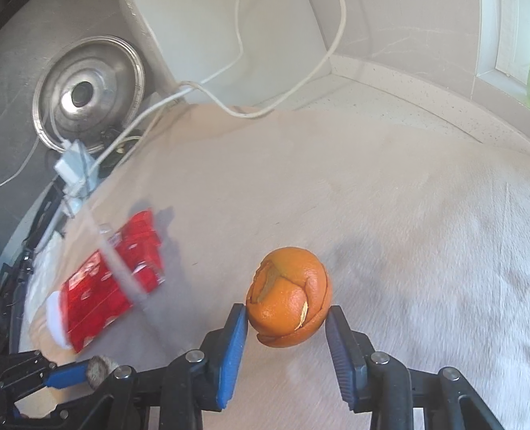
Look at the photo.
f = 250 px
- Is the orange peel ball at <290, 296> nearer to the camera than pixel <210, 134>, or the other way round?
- the orange peel ball at <290, 296>
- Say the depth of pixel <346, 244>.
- about 18.0 cm
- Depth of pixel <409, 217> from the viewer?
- about 17.6 cm
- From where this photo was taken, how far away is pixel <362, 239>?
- about 17.8 cm
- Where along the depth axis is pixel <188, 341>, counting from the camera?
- about 16.7 cm
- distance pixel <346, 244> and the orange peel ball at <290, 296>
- about 9.2 cm
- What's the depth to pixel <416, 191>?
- about 19.0 cm
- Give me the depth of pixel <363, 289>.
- about 15.2 cm
